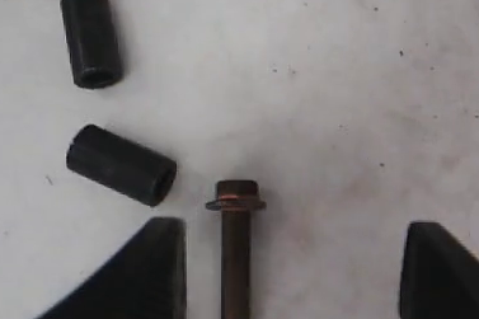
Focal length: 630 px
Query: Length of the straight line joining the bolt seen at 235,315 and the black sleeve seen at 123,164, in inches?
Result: 2.4 in
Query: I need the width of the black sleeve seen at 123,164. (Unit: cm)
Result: 1.7 cm
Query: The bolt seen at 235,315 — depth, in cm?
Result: 20.0 cm
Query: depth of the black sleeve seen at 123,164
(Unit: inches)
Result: 8.3 in
